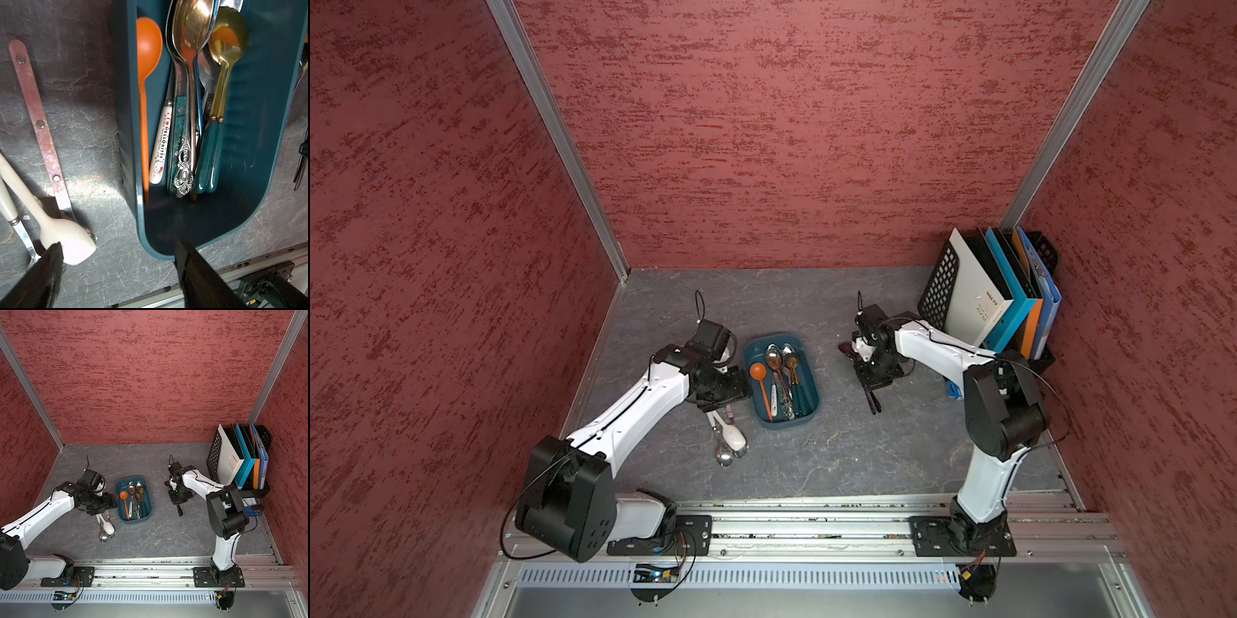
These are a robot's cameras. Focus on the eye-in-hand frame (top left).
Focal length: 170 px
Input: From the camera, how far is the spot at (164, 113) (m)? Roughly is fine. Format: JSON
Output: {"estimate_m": 0.19}
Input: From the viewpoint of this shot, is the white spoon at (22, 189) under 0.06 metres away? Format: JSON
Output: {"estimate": false}
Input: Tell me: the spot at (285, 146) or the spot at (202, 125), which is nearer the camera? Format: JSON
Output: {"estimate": "spot at (202, 125)"}
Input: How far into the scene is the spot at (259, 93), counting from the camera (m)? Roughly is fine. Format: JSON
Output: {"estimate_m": 0.21}
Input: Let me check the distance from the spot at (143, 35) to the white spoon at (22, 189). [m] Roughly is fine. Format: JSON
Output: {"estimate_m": 0.16}
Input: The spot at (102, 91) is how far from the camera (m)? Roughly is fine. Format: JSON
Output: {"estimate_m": 0.16}
